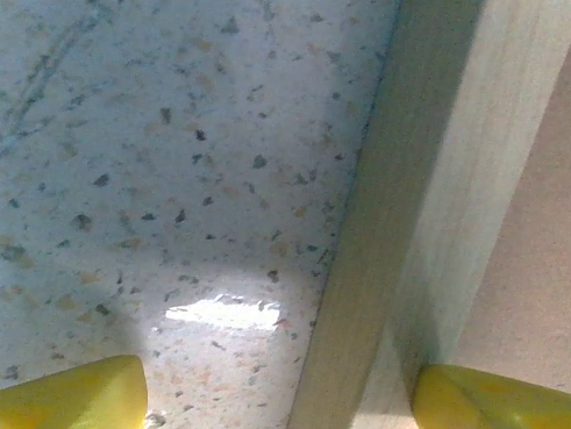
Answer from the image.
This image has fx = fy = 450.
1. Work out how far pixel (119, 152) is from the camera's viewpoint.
Pixel (119, 152) sits about 3.3 inches away.
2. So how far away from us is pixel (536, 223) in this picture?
Roughly 4.6 inches from the viewpoint.
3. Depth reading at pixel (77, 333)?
Estimated at 3.7 inches.
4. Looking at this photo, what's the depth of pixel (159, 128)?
The depth is 3.3 inches.
